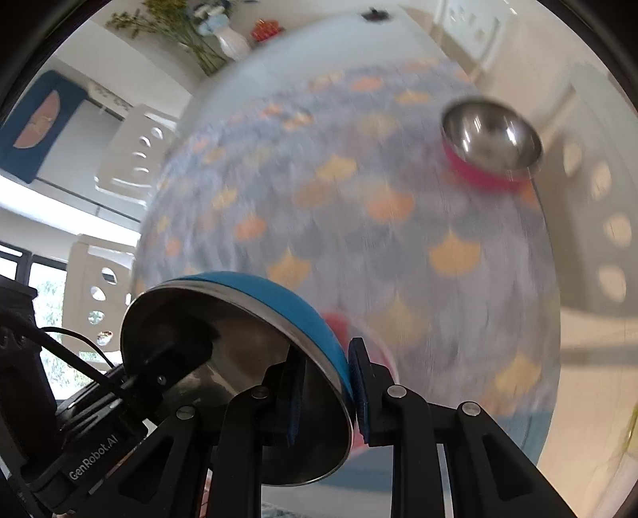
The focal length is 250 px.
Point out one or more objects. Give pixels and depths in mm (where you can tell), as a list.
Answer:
- pink bowl (478,175): 191 mm
- vase (231,40)

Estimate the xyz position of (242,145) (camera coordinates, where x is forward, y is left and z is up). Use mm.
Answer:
(391, 147, 258)

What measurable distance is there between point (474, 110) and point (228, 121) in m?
0.487

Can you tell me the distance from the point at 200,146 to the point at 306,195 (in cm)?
35.7

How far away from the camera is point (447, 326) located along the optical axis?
0.220 meters

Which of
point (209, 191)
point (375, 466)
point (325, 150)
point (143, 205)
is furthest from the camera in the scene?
point (143, 205)

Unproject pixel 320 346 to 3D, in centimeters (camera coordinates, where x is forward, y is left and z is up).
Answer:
(8.6, 0.0, -2.3)

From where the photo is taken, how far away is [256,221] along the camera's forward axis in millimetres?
333

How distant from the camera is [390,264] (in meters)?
0.254

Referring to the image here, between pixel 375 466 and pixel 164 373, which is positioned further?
pixel 375 466

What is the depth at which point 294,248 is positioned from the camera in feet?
0.989

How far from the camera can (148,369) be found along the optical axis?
0.099 meters

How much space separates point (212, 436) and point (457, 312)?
0.233m

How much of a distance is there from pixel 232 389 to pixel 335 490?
22.0 cm

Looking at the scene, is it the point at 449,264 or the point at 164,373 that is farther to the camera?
the point at 449,264

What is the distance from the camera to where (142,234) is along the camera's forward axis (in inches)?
18.90

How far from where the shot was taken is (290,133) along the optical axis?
0.350 meters

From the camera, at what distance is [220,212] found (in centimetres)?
36.8
